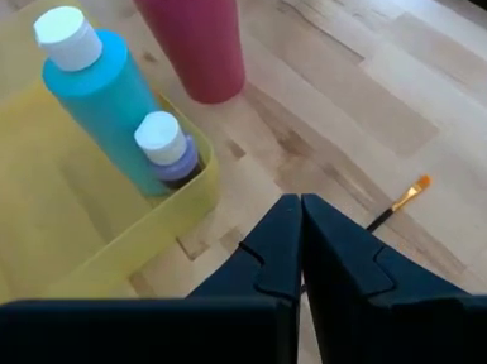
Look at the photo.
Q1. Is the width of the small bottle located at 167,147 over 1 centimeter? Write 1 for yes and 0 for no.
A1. 1

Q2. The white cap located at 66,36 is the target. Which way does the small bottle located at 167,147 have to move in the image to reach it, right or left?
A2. Left

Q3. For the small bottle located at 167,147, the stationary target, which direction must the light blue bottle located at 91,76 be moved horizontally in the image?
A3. Right

